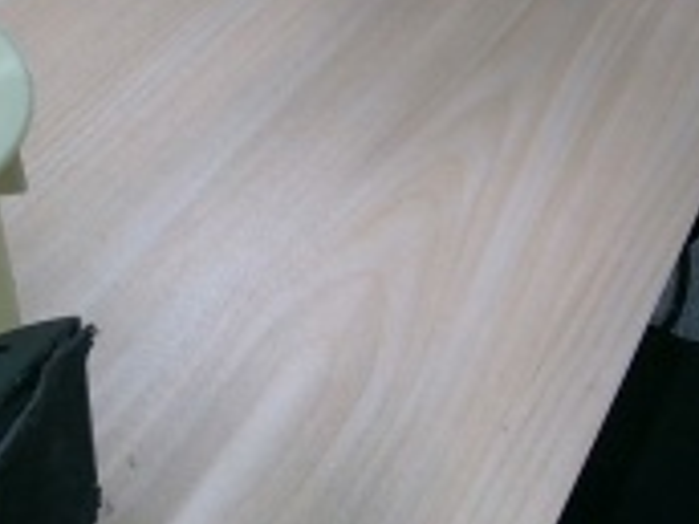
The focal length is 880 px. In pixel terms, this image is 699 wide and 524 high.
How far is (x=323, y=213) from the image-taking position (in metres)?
0.219

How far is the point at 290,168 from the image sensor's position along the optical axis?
8.89 inches

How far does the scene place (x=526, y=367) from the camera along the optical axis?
20.3 centimetres

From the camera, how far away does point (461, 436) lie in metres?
0.190

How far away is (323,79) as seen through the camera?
24.6cm

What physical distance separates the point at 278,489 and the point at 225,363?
0.101 ft

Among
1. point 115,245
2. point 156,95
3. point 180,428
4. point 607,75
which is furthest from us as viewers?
point 607,75

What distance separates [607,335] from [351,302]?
0.063 meters

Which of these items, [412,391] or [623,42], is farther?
[623,42]

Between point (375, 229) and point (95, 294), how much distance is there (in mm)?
69

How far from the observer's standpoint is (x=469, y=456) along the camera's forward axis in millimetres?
188

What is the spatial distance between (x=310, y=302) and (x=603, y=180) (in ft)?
0.304

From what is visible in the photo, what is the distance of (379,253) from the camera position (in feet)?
0.705

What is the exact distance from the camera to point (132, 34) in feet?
0.802

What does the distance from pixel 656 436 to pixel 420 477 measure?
159mm

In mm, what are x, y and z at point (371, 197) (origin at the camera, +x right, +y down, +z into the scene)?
(6, -16, 225)

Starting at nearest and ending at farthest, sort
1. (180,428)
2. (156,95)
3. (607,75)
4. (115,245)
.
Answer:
1. (180,428)
2. (115,245)
3. (156,95)
4. (607,75)

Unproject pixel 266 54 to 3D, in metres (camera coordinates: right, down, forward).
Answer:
(-0.023, -0.058, 0.248)

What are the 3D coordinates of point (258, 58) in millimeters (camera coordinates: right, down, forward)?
(-25, -56, 247)

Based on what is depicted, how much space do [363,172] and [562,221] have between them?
0.176 feet

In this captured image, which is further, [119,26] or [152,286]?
[119,26]

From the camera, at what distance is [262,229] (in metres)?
0.213

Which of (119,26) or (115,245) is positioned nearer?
(115,245)
